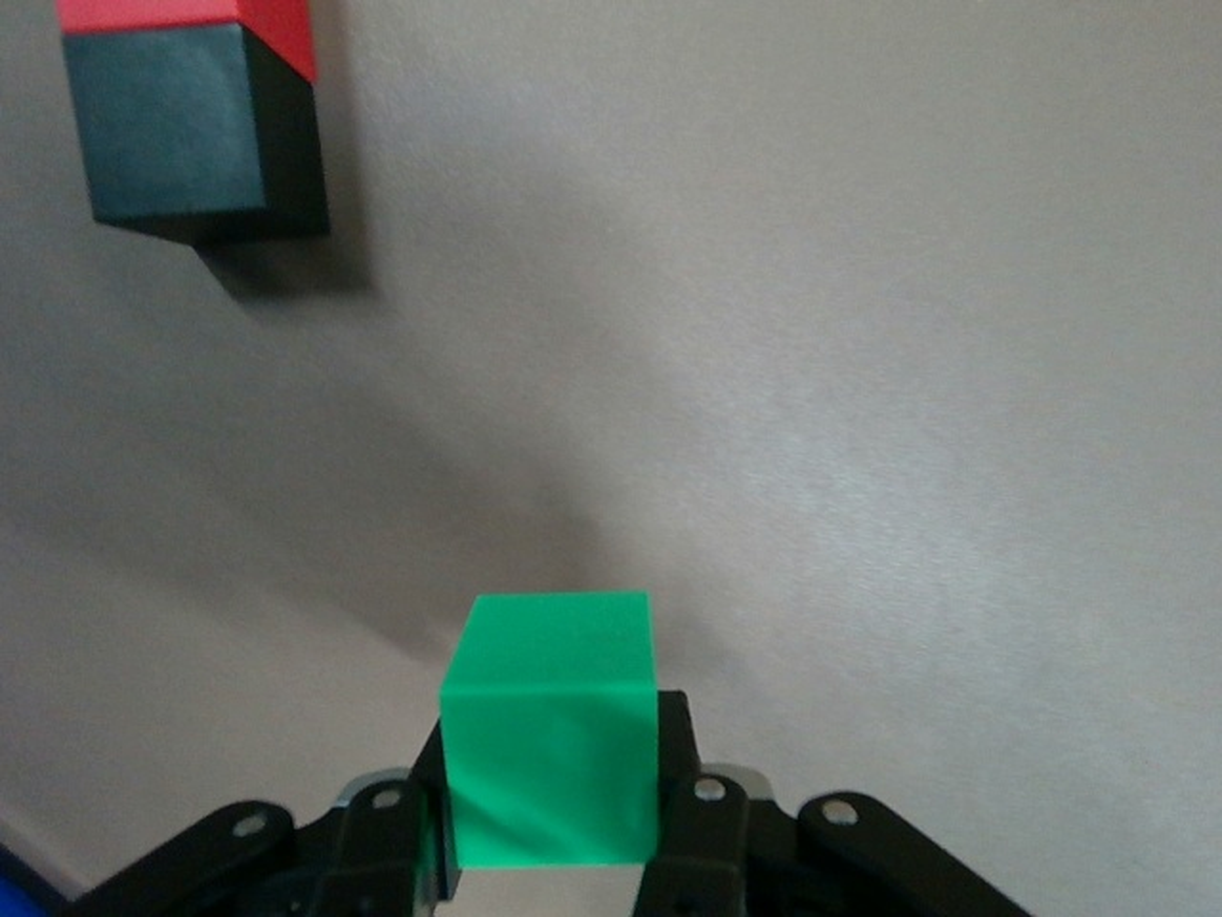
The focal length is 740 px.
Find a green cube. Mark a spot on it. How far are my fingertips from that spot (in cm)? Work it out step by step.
Where the fingertips would meet: at (567, 730), depth ≈ 16.4 cm
Green cube: at (552, 730), depth ≈ 12.0 cm
Ahead = object depth - fingertip depth = 12.0 - 16.4 = -4.4 cm
Right of the fingertips ≈ 0.1 cm
Down from the fingertips ≈ -1.6 cm
Distance = √(ahead² + right² + down²) = √((-4.4)² + 0.1² + (-1.6)²) = 4.7 cm
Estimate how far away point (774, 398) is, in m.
0.185
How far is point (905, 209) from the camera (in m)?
0.178
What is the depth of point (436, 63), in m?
0.174
